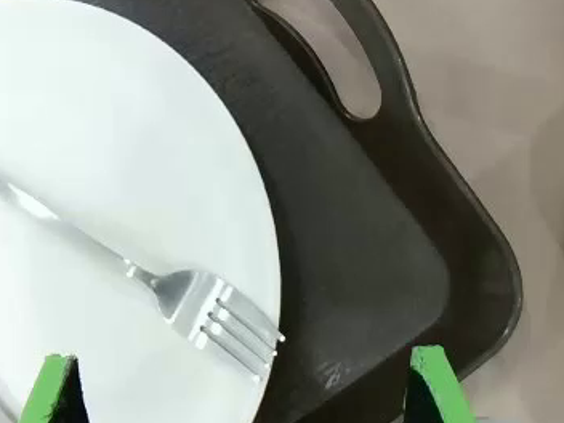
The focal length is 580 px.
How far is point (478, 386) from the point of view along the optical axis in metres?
0.232

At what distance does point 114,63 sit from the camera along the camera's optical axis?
0.746 feet

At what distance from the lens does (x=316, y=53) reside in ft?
0.802

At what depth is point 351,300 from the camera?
0.237m

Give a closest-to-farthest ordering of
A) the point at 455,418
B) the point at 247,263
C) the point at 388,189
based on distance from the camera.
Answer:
the point at 455,418, the point at 247,263, the point at 388,189

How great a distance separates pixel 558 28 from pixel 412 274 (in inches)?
5.35

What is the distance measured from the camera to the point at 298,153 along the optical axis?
0.801 ft

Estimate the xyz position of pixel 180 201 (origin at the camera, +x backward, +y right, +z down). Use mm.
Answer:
(-224, -39, -4)

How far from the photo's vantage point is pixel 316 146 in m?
0.244

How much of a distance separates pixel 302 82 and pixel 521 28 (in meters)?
0.107

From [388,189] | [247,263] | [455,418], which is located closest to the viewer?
[455,418]

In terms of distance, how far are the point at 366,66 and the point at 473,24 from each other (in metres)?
0.055

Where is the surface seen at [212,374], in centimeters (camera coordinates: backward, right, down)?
(-21.7, -2.6, 6.3)

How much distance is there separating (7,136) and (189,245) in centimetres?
9.7

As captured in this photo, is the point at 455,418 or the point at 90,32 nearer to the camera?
the point at 455,418

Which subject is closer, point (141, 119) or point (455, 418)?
point (455, 418)

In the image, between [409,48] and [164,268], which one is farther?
[409,48]

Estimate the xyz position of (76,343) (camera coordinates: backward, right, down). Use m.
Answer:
(-0.227, -0.085, 0.055)

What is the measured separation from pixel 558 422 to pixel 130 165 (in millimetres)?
216

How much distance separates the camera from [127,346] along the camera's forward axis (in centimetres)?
22.5

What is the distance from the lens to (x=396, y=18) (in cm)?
24.8

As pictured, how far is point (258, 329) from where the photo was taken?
0.214 m

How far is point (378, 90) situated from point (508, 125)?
0.060 m
